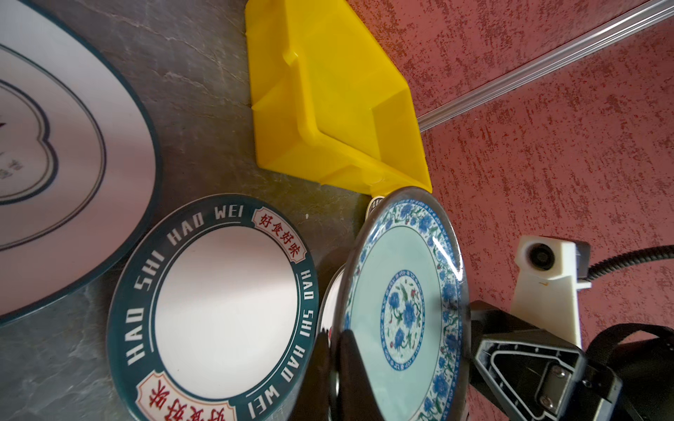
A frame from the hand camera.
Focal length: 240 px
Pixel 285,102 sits 0.233 metres from the camera.
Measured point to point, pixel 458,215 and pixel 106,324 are 0.741 metres apart.
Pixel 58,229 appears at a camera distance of 0.145 metres.
